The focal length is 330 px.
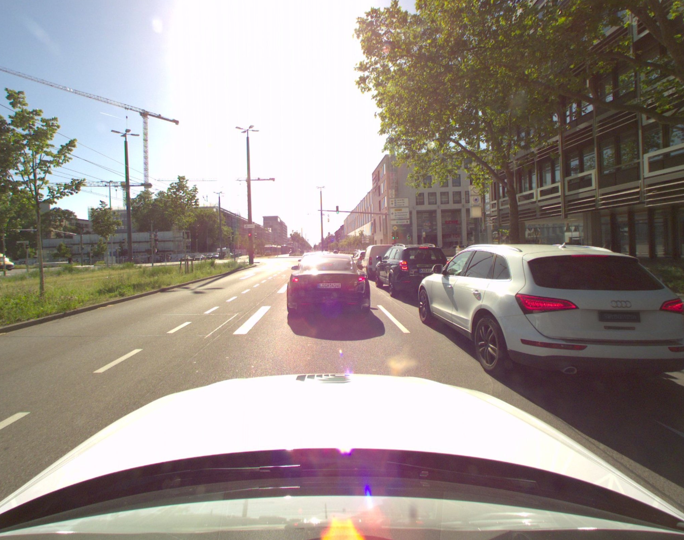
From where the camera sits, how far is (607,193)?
759 inches

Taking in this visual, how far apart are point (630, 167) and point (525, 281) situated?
68.2 ft

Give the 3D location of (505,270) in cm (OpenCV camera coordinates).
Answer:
(203, -1, 429)

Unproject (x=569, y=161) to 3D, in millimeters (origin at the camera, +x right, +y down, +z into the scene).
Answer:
(15166, -7266, 22784)

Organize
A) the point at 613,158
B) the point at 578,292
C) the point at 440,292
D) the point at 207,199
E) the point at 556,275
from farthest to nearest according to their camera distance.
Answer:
the point at 207,199 > the point at 613,158 > the point at 440,292 > the point at 556,275 > the point at 578,292

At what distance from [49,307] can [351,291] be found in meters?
7.15

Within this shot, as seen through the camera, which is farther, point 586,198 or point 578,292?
point 586,198

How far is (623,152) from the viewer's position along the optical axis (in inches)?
808

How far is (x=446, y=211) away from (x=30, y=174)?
7200 cm

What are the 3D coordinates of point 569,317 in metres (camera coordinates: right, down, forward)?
(2.34, 0.47, 3.63)

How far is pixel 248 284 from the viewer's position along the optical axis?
48.9 ft

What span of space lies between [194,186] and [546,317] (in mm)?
19538

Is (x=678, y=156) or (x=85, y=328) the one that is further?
(x=678, y=156)

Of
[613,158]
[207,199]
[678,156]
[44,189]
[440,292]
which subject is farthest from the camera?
[207,199]

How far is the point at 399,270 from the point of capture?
1026cm

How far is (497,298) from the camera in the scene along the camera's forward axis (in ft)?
13.5

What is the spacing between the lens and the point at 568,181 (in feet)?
70.2

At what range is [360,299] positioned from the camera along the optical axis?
726 centimetres

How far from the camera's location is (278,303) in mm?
9493

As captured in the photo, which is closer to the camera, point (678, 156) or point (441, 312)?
point (441, 312)

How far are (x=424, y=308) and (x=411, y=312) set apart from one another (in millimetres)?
1190

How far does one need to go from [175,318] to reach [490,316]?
21.1 feet

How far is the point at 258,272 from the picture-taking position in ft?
74.7
